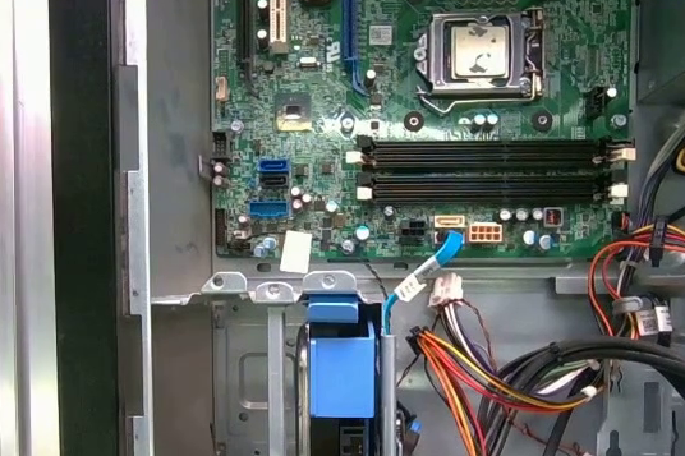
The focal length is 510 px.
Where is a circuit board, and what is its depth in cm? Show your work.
Location: (299, 102)
Opposite edges: (214, 124), (629, 124)
Apparent size = 629 - 214 = 415 px
True size ~ 24.9 cm
Distance = focal length * true size / apparent size = 510 * 24.9 / 415 = 30.6 cm
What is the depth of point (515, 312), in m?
0.316
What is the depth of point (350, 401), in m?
0.169
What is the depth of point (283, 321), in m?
0.173
